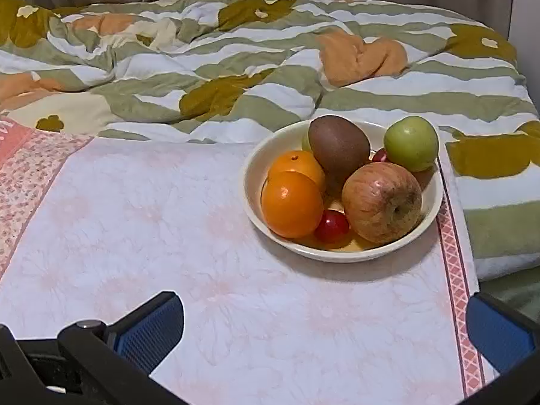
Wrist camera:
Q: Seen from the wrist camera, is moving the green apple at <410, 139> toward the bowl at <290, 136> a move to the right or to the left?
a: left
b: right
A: a
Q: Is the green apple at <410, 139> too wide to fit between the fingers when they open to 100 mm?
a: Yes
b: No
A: b
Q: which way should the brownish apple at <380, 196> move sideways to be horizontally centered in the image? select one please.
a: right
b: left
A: b
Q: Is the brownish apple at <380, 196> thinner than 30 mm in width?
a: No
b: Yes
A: a
